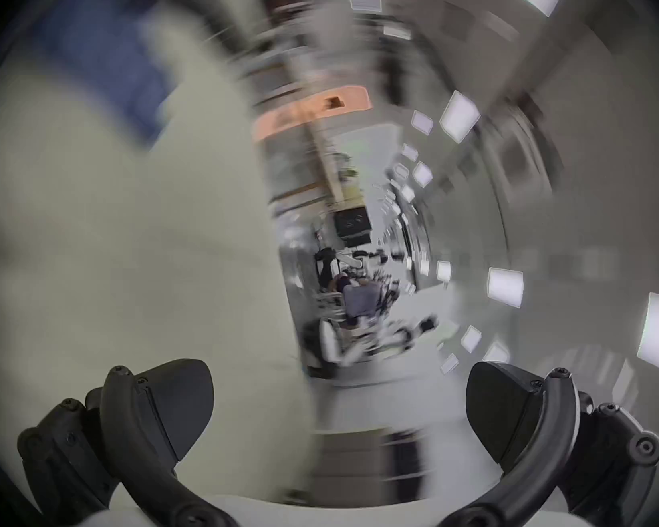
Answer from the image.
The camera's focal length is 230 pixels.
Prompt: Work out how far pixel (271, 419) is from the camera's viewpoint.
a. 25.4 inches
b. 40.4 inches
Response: a

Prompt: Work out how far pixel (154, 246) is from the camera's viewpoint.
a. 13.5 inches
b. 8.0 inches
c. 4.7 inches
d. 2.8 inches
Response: a

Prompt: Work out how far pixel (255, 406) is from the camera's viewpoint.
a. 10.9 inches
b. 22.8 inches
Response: b

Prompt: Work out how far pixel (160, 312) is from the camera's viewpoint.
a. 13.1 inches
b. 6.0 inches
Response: a

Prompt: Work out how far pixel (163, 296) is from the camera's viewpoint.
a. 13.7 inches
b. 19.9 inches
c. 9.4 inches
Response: a

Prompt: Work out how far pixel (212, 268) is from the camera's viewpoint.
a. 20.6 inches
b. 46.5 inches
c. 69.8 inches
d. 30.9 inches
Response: a

